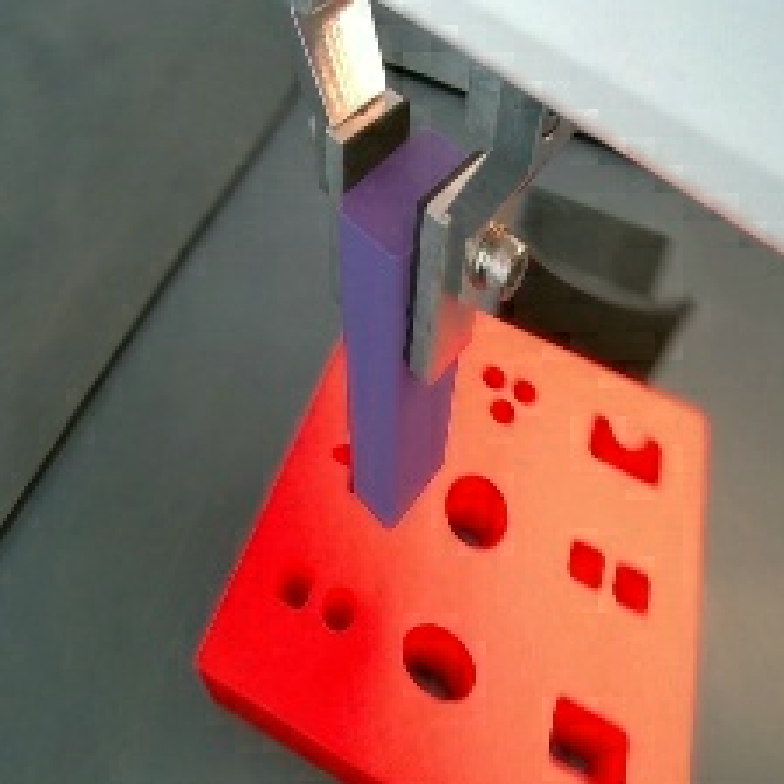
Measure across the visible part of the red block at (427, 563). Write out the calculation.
Actual size: about 22.9 cm
Endpoints: (270, 493), (695, 684)
Size in pixels = sqrt((695 - 270)^2 + (684 - 493)^2) = 466 px
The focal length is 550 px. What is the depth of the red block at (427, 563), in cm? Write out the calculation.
Depth = focal length * actual size / size in pixels = 550 * 22.9 / 466 = 27.0 cm
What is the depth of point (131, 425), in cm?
37.4
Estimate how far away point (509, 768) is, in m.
0.25
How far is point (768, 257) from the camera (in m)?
0.49
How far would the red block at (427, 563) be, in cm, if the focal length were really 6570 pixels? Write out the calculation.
Depth = focal length * actual size / size in pixels = 6570 * 22.9 / 466 = 322.9 cm
